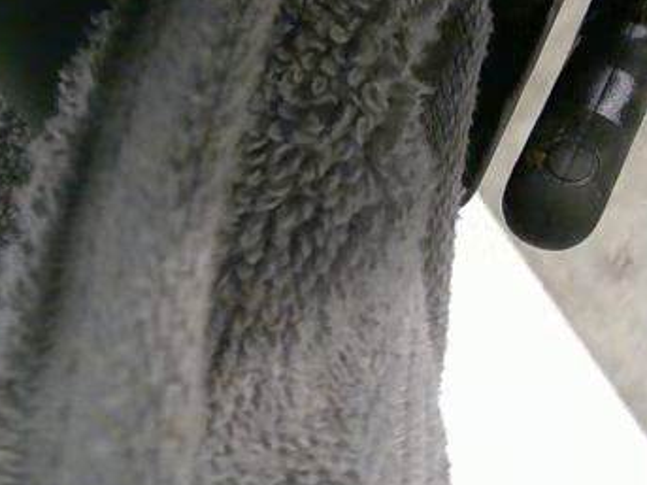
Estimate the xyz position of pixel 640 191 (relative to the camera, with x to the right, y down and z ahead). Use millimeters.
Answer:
(276, -45, 644)

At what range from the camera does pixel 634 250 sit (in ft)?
2.143

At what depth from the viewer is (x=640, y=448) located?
2.114 ft

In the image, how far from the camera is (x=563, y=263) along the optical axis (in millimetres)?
689

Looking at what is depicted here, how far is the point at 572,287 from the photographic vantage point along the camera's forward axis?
0.687 metres

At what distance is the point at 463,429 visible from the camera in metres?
0.522

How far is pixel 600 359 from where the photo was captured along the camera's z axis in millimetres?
679

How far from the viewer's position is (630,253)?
0.654m

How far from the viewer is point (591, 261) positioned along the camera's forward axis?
674 mm

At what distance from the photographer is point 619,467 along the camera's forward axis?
60.8 cm
